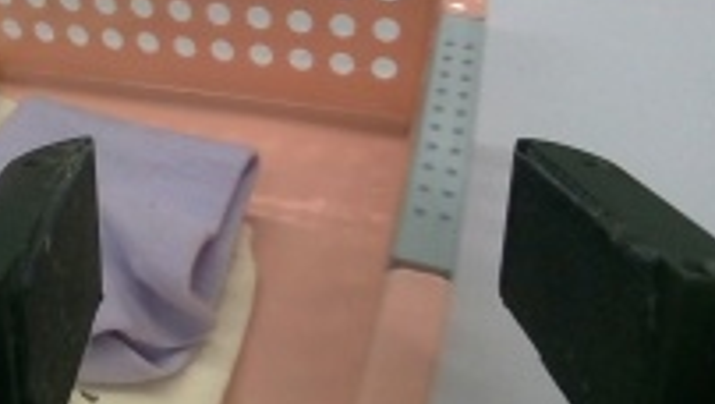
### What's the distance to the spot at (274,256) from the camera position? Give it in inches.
9.4 inches, roughly.

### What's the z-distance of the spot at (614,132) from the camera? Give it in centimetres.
28.5 centimetres, roughly.

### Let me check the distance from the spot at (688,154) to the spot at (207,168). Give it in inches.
They're about 6.4 inches apart.

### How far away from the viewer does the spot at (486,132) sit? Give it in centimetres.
The camera is 28.5 centimetres from the spot at (486,132).

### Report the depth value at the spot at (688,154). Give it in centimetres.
The camera is 27.7 centimetres from the spot at (688,154).

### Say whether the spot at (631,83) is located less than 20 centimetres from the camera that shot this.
no

